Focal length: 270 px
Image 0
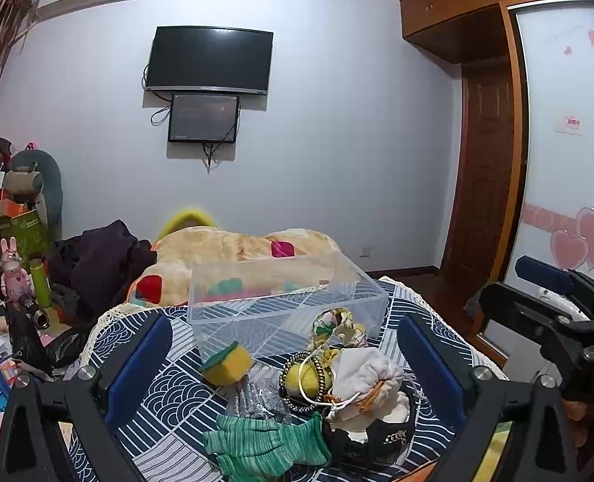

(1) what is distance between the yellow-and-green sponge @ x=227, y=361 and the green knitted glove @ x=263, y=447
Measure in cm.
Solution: approximately 10 cm
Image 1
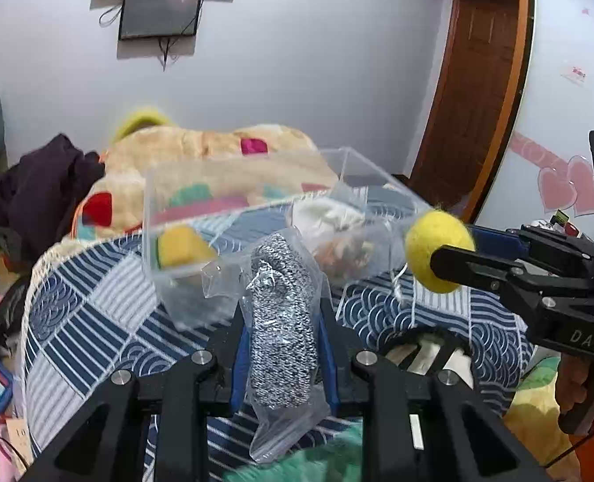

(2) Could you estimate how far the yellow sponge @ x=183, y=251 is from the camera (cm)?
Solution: approximately 18 cm
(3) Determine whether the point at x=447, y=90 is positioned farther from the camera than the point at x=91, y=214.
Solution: yes
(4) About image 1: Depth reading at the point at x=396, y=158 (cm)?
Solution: approximately 227 cm
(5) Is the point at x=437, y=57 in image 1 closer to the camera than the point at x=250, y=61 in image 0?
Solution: no
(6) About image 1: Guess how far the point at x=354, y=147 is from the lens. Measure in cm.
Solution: approximately 199 cm
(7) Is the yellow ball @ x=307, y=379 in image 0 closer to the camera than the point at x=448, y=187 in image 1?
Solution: yes
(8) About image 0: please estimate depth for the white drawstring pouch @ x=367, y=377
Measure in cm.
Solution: approximately 23 cm
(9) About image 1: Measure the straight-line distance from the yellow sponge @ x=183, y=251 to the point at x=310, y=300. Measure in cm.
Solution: approximately 11 cm
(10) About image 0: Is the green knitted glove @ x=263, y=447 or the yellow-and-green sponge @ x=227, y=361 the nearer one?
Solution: the green knitted glove
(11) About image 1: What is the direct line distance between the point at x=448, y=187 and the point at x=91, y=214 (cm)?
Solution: approximately 231 cm
